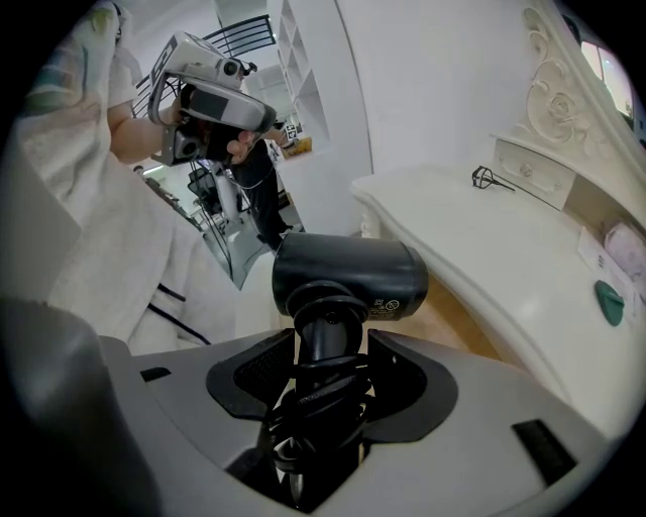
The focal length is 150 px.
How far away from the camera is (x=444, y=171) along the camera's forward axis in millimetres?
247

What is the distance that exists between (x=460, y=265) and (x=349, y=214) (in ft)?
3.374

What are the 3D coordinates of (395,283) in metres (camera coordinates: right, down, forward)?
(0.051, 0.021, 0.107)

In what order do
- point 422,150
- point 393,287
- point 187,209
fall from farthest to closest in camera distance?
point 187,209
point 422,150
point 393,287

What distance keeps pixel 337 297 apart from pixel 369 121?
98.3 cm

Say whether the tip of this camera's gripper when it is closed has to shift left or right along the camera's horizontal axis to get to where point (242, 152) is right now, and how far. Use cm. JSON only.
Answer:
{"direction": "left", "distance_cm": 8.3}

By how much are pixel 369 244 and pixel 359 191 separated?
177mm

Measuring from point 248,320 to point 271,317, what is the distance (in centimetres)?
2.7

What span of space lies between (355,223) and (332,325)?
1.108m

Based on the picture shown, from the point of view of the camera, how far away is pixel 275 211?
1110 mm

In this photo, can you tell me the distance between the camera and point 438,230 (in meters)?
0.137

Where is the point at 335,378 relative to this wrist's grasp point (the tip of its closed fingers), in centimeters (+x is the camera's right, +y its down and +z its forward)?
(1.2, 2.4, -2.6)

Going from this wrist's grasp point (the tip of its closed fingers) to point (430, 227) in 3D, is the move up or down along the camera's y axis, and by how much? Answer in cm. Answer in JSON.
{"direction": "up", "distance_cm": 8.3}

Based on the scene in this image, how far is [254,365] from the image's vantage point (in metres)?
0.064

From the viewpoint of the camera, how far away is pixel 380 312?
112 millimetres

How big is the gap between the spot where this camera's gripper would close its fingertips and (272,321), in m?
0.084

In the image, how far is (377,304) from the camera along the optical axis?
109 mm

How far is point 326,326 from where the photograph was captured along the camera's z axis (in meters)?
0.097

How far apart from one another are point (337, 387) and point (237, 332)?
134mm

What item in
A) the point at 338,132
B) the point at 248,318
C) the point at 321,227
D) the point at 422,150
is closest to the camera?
the point at 248,318

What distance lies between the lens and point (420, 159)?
0.510 meters

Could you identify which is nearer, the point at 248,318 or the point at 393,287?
the point at 393,287

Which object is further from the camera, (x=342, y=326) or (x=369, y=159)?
(x=369, y=159)

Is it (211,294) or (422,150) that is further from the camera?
(422,150)

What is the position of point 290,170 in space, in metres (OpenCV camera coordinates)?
(-0.218, -0.505, 0.820)

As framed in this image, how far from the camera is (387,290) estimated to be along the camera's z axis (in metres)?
0.107

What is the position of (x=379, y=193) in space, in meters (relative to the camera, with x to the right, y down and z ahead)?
(0.082, -0.098, 0.223)
